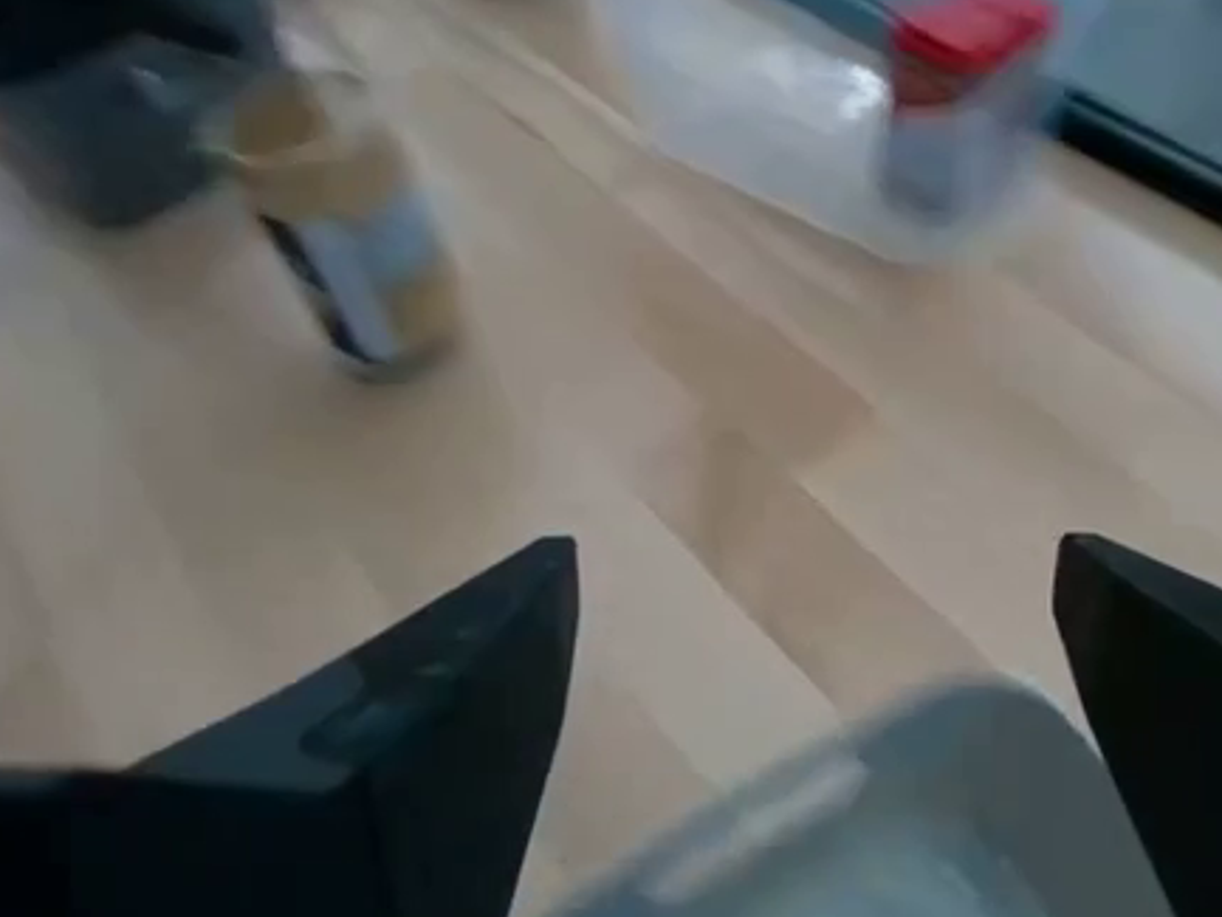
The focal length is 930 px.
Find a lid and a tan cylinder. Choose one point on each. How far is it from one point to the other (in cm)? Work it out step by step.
Lid: pixel (969, 26), depth ≈ 38.0 cm
Tan cylinder: pixel (306, 145), depth ≈ 32.5 cm
Difference across the image ≈ 25.6 cm
Depth difference = 38.0 - 32.5 = 5.5 cm
Straight-line distance = √(difference across the image² + depth difference²) = √(25.6² + 5.5²) = 26.2 cm
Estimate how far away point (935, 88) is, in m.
0.39
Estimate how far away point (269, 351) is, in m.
0.42
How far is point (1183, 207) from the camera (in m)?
0.43
